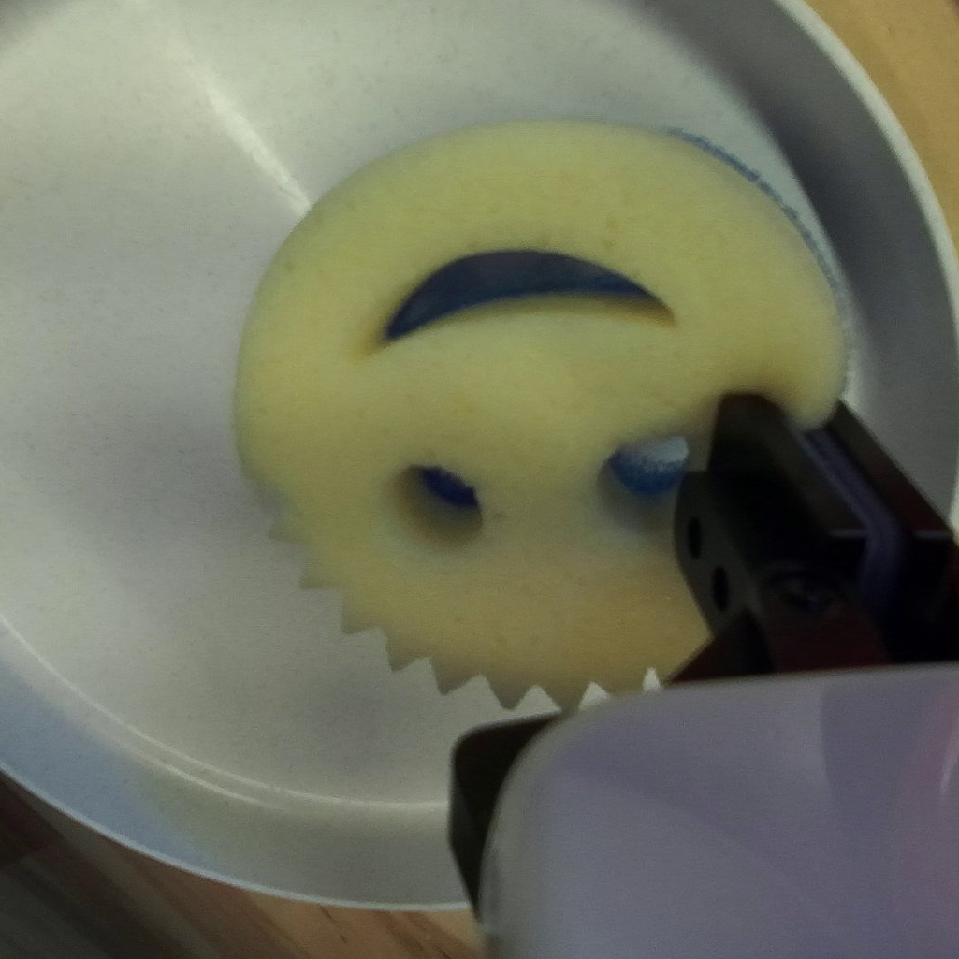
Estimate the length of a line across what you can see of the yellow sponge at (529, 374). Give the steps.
True size ≈ 9.6 cm
Opposite edges: (385, 635), (665, 132)
Size in pixels = √((665 - 385)² + (635 - 132)²) = 576 px
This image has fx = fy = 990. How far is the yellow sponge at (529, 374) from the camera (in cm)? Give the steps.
Depth = focal length · true size / size in pixels = 990 · 9.6 / 576 = 16.5 cm
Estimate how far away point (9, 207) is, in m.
0.213
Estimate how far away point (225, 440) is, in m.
0.233
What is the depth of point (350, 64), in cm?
19.1
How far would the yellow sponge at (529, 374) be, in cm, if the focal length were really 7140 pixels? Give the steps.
Depth = focal length · true size / size in pixels = 7140 · 9.6 / 576 = 119.0 cm
